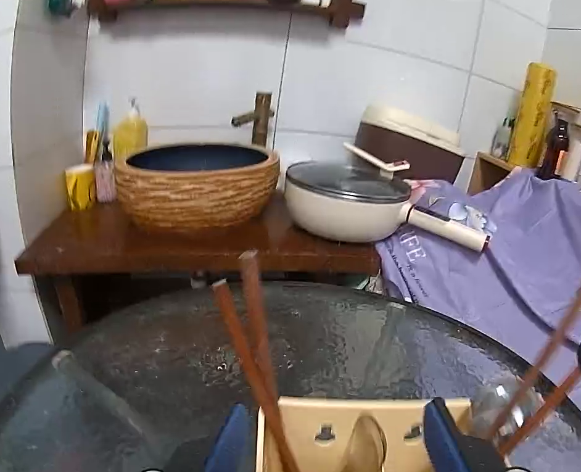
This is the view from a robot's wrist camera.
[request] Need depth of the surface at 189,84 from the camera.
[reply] 101.5 centimeters
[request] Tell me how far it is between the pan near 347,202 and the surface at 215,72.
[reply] 59.7 centimeters
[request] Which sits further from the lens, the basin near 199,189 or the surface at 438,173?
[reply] The surface at 438,173
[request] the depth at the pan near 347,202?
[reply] 73.4 centimeters
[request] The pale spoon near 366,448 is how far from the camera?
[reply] 20.2 centimeters
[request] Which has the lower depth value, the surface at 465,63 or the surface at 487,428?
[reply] The surface at 487,428
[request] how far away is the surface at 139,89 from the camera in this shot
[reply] 99.6 centimeters
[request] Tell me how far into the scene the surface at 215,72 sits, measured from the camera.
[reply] 101.2 centimeters
